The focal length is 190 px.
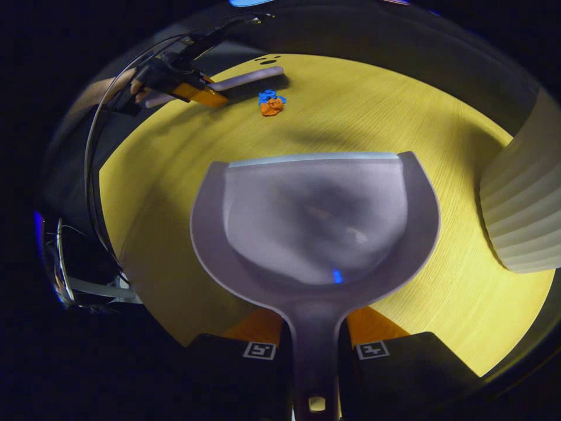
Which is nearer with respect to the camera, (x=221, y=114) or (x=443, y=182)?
(x=443, y=182)

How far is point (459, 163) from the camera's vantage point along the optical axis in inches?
6.25

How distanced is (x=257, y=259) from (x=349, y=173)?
0.410 feet

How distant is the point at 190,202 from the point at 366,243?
0.21 m

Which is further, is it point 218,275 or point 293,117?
point 293,117

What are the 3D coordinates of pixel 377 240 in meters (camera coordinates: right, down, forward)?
(0.083, 0.030, 0.144)

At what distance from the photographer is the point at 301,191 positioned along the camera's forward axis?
6.87 inches

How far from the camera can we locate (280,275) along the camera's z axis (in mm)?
152

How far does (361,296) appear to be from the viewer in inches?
4.33

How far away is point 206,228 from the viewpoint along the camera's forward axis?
160 millimetres

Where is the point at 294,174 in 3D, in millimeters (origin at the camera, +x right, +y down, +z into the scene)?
(13, -40, 179)

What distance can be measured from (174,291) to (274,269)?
13.9cm

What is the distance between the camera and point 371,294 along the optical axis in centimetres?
10.5

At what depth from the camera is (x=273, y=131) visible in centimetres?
23.6

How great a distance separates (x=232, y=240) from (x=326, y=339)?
0.13 m

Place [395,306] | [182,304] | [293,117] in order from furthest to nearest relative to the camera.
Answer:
[293,117] → [182,304] → [395,306]

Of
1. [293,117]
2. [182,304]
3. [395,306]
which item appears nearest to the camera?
[395,306]

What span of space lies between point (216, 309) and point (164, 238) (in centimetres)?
12.1

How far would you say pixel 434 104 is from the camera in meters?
0.21

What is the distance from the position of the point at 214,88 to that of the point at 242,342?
366 mm

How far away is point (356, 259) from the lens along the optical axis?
0.14 metres

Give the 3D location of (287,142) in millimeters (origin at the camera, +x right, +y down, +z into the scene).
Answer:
(6, -96, 222)

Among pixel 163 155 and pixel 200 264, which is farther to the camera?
pixel 163 155
